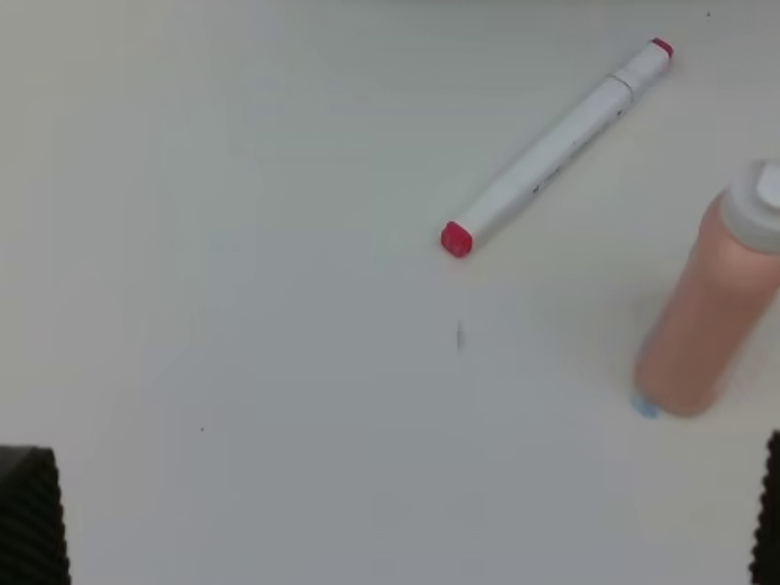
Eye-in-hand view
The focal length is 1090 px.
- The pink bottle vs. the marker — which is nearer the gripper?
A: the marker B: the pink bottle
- B
